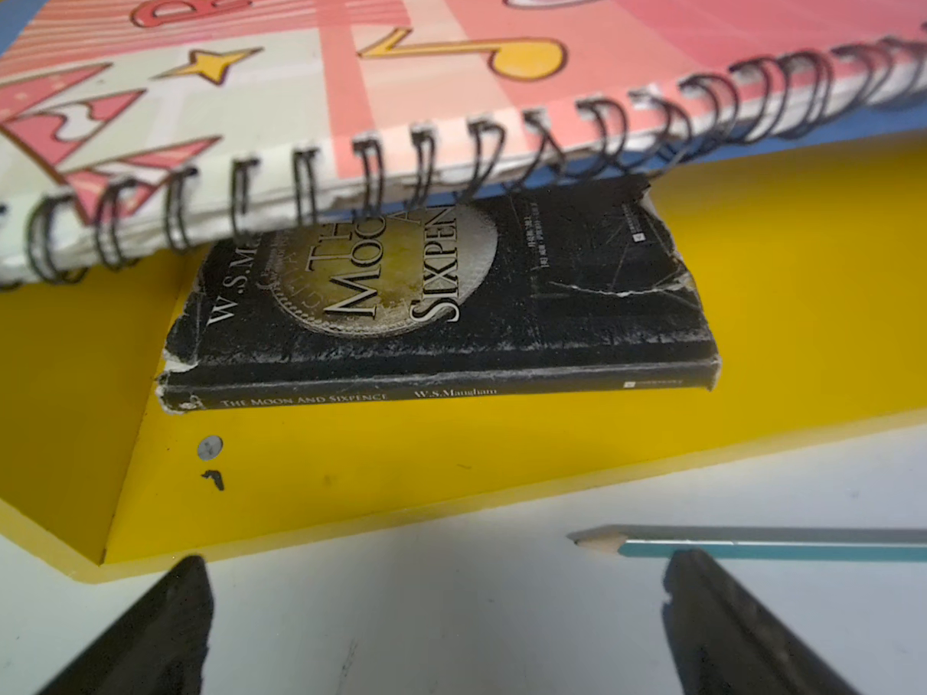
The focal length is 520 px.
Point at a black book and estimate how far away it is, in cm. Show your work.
Pixel: (532, 292)
Edge pixels: (185, 303), (692, 281)
Size in pixels = sqrt((692 - 185)^2 + (303 - 281)^2) = 507 px
Physical size: about 21.6 cm
Depth = focal length * physical size / size in pixels = 520 * 21.6 / 507 = 22.2 cm
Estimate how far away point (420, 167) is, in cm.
7.3
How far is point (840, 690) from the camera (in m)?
0.063
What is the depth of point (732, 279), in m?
0.240
